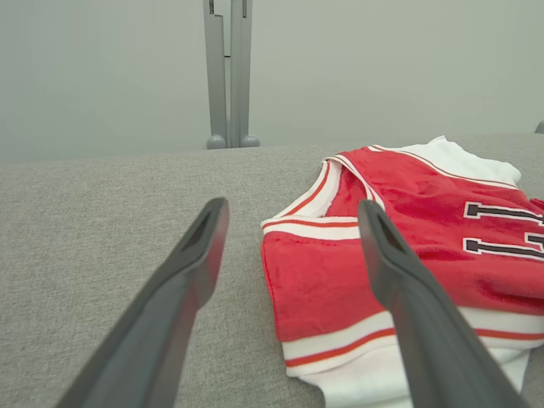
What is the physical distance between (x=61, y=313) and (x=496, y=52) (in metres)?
0.95

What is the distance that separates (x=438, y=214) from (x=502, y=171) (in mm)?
138

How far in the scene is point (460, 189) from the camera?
0.25 metres

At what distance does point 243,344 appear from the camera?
0.17 meters

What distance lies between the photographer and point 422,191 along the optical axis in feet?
0.87

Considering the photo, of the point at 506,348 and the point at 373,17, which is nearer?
the point at 506,348

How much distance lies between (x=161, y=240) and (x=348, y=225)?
128 millimetres

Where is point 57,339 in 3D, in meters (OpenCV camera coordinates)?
(-0.109, 0.069, 0.167)

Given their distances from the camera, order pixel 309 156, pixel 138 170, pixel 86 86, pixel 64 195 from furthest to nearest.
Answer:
pixel 86 86, pixel 309 156, pixel 138 170, pixel 64 195

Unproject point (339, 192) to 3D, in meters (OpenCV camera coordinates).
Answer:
(0.059, -0.011, 0.282)

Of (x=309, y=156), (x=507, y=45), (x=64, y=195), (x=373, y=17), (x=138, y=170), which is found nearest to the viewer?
(x=64, y=195)

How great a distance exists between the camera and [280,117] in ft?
2.21

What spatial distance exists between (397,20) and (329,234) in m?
0.61

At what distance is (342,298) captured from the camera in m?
0.16

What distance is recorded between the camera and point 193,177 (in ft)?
0.99

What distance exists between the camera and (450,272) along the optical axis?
15.3 cm

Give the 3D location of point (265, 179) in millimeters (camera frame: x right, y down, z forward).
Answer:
(-6, -24, 306)

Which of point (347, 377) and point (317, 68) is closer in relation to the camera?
point (347, 377)

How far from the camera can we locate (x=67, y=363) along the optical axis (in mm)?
158

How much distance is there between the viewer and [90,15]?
1.631 feet

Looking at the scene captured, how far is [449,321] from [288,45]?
0.62 meters

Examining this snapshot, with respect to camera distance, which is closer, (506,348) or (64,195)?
(506,348)

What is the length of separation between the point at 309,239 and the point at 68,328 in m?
0.14
